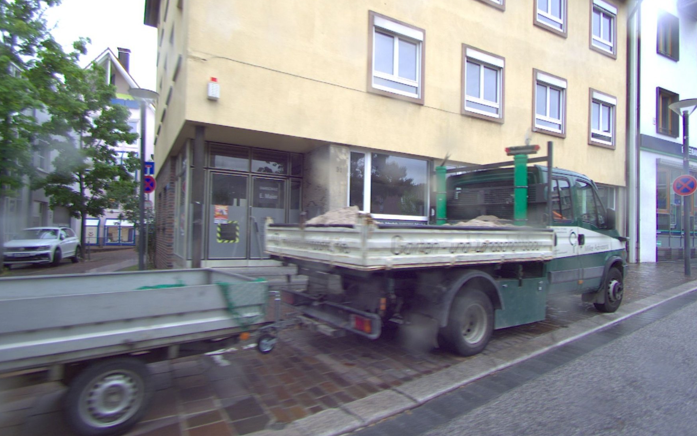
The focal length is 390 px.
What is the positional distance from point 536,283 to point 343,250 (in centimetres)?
303

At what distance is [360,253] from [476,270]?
70.2 inches

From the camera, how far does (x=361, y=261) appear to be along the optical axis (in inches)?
136

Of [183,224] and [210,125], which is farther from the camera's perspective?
[183,224]

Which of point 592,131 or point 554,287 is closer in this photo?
point 554,287

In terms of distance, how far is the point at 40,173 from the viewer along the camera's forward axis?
21.6 metres

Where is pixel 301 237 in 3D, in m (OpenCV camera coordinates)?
(-0.53, 0.21, 4.31)

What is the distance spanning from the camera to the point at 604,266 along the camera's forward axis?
635 centimetres

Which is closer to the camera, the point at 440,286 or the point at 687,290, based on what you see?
the point at 440,286

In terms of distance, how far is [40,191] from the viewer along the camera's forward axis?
2156cm

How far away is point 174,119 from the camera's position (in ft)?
28.6

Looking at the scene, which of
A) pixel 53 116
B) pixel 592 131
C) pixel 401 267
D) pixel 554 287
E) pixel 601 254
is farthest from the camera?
pixel 53 116

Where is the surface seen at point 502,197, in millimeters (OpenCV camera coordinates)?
(2284, -284, 5833)

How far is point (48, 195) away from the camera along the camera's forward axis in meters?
22.6

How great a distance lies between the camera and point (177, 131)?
27.1ft

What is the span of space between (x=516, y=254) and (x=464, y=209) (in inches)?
72.0

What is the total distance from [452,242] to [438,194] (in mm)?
2621

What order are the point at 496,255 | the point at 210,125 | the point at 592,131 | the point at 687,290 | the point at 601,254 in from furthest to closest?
the point at 592,131
the point at 687,290
the point at 210,125
the point at 601,254
the point at 496,255

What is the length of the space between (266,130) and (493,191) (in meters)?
4.71

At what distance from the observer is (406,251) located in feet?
12.5

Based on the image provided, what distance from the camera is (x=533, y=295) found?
5.29 meters

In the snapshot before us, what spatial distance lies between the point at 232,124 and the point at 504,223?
545cm

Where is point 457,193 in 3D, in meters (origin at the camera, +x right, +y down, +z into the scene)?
(1.81, -0.39, 6.50)
